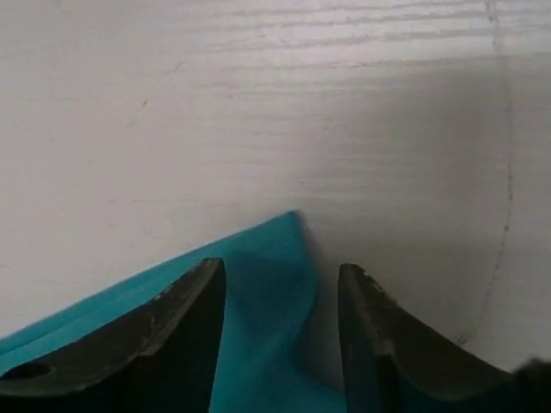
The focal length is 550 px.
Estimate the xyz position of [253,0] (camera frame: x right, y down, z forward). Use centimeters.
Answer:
(-0.5, -5.3, 14.2)

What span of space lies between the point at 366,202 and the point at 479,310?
0.139 feet

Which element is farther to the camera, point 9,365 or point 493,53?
point 9,365

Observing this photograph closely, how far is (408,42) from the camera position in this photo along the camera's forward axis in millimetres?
134

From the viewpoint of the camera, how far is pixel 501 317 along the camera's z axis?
5.61 inches

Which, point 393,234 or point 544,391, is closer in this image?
point 544,391

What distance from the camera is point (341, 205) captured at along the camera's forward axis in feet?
0.49

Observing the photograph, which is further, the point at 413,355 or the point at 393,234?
the point at 393,234

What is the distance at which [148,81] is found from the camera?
0.15 meters

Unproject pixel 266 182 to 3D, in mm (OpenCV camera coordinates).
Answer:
(-2, -7, 152)

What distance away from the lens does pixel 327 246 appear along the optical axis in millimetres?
152

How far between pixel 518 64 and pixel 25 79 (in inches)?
5.44

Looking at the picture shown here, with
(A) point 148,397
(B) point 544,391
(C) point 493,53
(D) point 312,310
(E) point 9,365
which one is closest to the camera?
(B) point 544,391

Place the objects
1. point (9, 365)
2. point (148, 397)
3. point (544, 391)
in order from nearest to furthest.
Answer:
point (544, 391) < point (148, 397) < point (9, 365)

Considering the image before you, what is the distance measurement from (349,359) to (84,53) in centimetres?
11.3

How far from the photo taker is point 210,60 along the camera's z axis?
0.490 feet

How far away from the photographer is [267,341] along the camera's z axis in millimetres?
161

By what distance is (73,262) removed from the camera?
17.6 centimetres

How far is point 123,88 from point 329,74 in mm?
60

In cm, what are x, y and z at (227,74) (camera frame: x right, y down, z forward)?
(-1.3, -3.6, 14.9)

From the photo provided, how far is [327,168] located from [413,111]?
2.7 centimetres

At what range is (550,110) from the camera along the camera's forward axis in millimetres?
129
